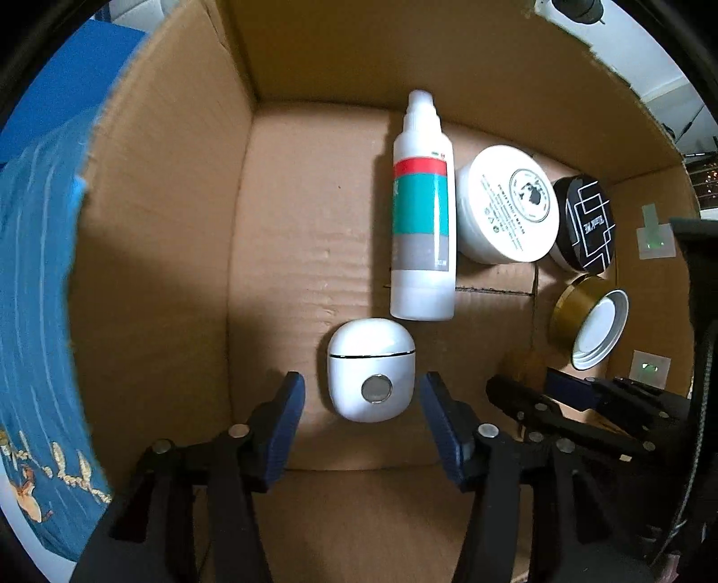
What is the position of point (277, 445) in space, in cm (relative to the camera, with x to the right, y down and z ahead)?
(-2.5, 4.2, 7.2)

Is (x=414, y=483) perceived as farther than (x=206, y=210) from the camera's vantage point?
Yes

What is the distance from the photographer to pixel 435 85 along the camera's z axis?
0.384ft

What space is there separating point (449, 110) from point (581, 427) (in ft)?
0.629

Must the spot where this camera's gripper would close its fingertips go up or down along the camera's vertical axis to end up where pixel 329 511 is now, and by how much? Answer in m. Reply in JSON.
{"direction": "down", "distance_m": 0.076}

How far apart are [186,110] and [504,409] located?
8.12 inches

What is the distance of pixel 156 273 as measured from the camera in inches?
2.87

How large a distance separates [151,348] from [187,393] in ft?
0.106

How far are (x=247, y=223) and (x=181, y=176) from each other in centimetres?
6.1

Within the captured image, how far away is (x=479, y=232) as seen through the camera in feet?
0.404

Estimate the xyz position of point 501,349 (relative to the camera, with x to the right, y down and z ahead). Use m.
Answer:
(0.093, 0.030, 0.165)

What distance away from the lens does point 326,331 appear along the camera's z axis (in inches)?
5.83

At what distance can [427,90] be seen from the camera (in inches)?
4.83

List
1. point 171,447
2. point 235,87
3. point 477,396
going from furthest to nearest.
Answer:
point 477,396
point 235,87
point 171,447

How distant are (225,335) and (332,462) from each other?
0.101 metres

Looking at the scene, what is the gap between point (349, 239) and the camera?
0.147m

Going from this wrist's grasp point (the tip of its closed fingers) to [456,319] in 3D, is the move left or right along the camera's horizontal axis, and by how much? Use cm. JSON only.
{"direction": "right", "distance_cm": 5.8}

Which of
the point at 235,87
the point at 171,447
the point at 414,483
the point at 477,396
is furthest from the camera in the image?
the point at 477,396

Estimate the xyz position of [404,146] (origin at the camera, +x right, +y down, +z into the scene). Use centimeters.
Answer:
(2.2, -8.0, 12.2)

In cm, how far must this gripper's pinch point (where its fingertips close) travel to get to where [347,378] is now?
0.7

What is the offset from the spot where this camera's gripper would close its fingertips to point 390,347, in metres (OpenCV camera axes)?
(0.014, -0.014, 0.000)

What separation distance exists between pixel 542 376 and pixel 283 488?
0.173 metres

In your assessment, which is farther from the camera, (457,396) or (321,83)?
(457,396)

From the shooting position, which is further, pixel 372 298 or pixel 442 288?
pixel 372 298

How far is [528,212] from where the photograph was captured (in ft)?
0.406

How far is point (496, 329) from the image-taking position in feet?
0.538

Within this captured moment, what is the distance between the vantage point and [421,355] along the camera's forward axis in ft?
0.517
